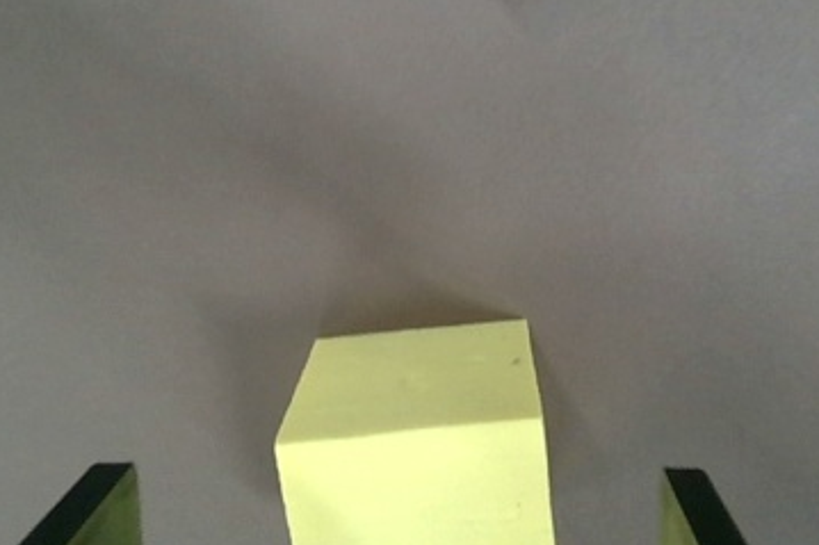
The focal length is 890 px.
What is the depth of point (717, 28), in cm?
23.7
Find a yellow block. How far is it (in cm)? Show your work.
Location: (409, 445)
Edge pixels: (285, 505), (549, 480)
Span in the image = sqrt((549 - 285)^2 + (505 - 480)^2) = 265 px
Actual span: about 6.2 cm
Depth = focal length * actual span / span in the image = 890 * 6.2 / 265 = 20.8 cm
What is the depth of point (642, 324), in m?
0.256
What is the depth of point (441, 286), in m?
0.255
